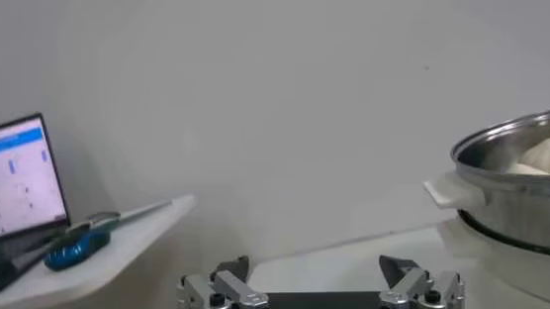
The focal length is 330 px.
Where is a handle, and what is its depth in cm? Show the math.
Position in the image: (454, 194)
Opposite edges: (427, 190), (482, 190)
Span in the image = 482 - 427 = 55 px
Physical span ≈ 6.0 cm
Depth = focal length × physical span / span in the image = 330 × 6.0 / 55 = 36.0 cm
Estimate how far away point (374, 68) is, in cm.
62.6
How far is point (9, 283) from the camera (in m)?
0.423
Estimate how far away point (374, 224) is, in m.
0.716
